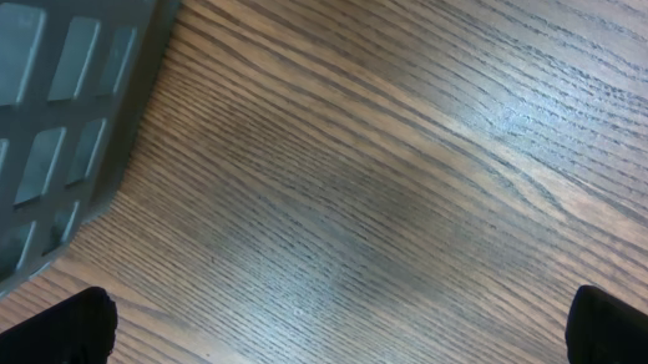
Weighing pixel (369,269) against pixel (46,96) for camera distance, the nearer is pixel (46,96).
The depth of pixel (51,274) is 9.2 inches.
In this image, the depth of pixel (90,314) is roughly 3.4 inches.
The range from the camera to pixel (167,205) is 8.3 inches.
